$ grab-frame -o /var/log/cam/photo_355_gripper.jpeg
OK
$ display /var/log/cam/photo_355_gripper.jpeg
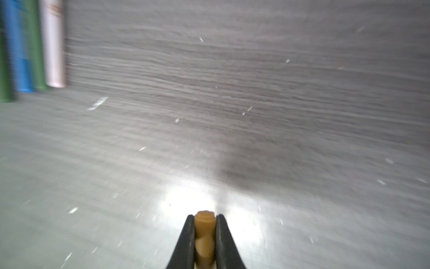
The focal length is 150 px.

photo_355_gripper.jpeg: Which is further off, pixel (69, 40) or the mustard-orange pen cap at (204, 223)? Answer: pixel (69, 40)
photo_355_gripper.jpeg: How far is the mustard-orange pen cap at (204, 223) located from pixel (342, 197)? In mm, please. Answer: 103 mm
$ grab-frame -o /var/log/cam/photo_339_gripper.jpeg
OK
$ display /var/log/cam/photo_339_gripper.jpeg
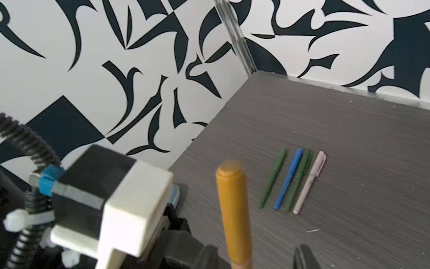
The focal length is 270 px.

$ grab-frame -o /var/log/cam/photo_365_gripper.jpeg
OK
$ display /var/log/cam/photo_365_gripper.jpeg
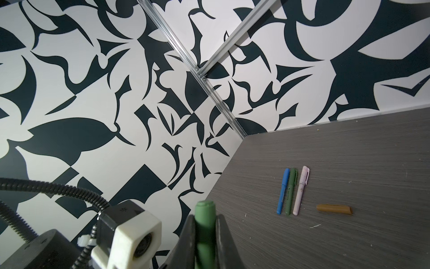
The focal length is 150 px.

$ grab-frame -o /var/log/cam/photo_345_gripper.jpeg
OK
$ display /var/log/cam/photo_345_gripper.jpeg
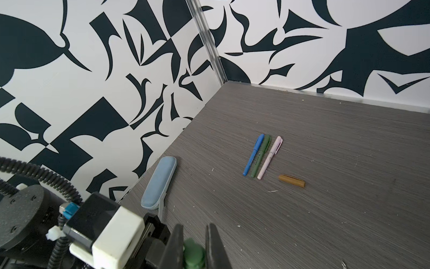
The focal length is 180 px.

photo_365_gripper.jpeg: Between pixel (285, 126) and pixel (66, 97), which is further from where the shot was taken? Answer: pixel (285, 126)
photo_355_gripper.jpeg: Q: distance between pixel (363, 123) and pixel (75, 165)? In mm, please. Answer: 254 mm
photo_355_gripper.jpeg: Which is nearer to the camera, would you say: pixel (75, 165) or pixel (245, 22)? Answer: pixel (245, 22)
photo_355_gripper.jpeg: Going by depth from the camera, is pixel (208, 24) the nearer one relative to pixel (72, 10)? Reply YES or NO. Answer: YES
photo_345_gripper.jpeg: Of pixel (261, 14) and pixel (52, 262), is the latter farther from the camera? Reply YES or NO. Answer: NO
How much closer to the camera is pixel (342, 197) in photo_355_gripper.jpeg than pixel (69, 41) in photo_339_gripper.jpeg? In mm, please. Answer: 507 mm
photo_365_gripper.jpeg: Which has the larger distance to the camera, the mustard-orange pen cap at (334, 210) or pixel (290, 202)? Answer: pixel (290, 202)
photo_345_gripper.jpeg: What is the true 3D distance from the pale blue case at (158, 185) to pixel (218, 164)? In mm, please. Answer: 205 mm
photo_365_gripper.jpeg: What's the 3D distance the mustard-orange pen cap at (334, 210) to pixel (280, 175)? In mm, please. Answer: 175 mm
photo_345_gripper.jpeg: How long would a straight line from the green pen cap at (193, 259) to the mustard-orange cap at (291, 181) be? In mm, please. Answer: 437 mm
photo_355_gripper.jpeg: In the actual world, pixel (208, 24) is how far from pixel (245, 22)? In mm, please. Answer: 28 mm
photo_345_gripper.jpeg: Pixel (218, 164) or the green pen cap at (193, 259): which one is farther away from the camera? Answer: pixel (218, 164)
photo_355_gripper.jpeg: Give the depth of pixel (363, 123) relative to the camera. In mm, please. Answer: 101 mm
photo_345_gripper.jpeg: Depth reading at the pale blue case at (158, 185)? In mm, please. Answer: 576 mm
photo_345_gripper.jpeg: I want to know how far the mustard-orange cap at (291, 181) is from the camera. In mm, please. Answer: 465 mm
